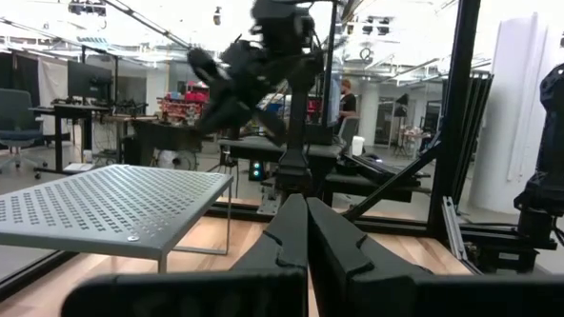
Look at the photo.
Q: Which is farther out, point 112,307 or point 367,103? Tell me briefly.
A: Point 367,103, I'd say.
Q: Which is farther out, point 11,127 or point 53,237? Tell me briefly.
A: Point 11,127, I'd say.
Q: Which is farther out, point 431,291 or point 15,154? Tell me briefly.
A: Point 15,154, I'd say.
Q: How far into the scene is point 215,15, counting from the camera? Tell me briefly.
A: 14.5 feet from the camera.
